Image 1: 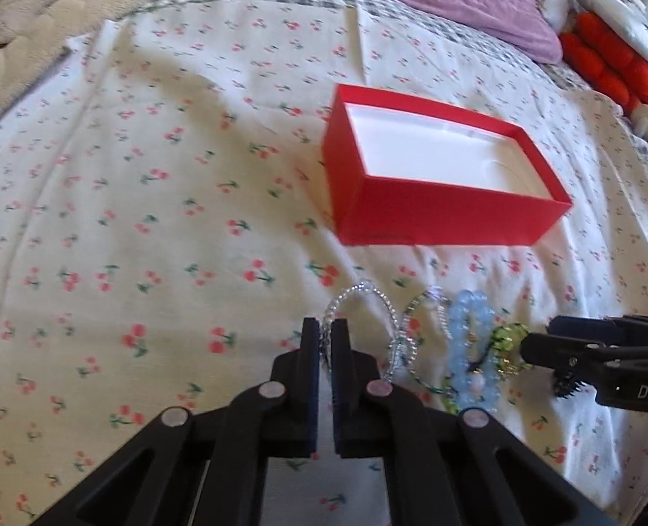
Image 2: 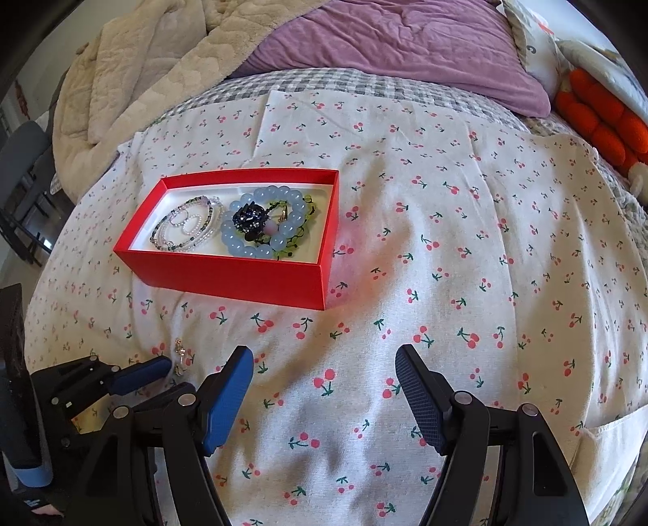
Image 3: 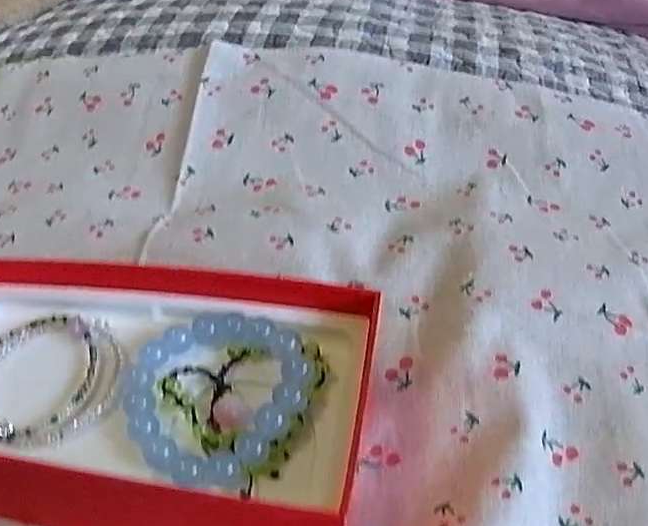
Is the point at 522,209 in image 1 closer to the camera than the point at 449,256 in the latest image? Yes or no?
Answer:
Yes.
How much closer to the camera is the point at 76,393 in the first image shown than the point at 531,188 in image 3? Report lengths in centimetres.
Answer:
22
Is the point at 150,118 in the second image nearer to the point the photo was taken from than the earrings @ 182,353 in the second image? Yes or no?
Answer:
No.
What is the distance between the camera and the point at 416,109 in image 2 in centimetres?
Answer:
27
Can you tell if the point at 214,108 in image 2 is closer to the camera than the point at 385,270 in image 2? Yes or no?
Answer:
No.
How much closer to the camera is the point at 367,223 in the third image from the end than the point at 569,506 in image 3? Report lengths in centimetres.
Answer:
4
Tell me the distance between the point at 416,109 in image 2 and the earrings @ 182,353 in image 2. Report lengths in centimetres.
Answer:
39
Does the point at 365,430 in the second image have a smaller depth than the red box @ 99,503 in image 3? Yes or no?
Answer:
Yes.
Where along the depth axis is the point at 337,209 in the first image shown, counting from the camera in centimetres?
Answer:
18
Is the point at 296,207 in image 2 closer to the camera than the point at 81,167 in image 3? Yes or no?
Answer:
Yes.
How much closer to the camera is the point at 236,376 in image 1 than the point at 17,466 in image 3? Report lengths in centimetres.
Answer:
3
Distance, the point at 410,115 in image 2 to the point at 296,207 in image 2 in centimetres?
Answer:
24
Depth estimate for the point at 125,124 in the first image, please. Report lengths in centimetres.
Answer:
20
